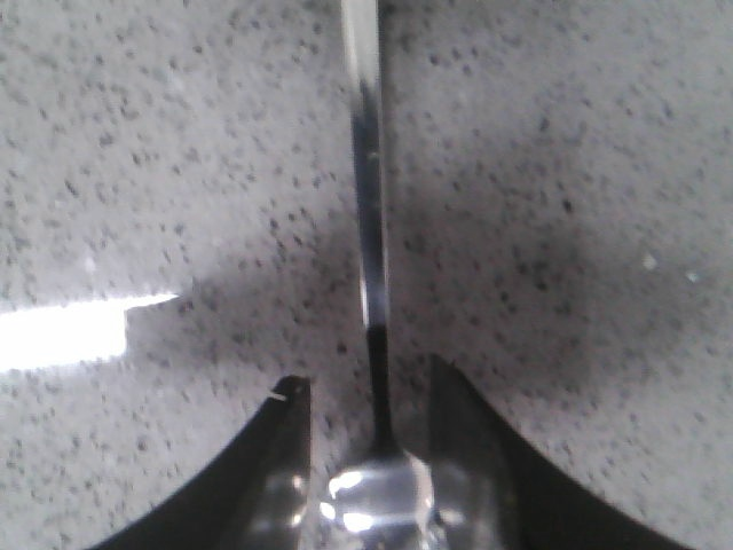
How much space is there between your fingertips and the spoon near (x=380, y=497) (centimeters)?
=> 4.7 centimeters
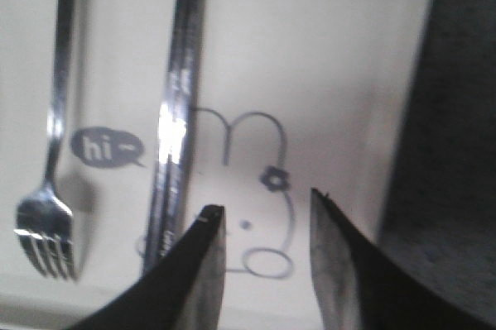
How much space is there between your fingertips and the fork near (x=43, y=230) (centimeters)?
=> 10.2 centimeters
